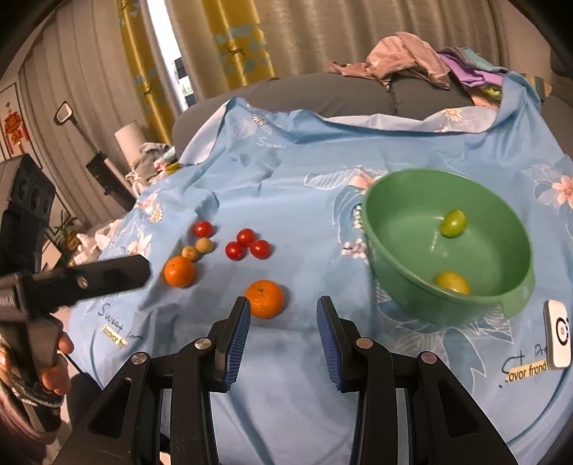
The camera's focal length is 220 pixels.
- the spot at <308, 115> distance from viewpoint: 20.6 in
- Euclidean the spot at <203, 319>–the spot at <260, 256>: 4.4 in
- the spot at <425, 132> distance from viewpoint: 17.7 in
- farthest of the spot at <203, 319> and the spot at <328, 110>: The spot at <328, 110>
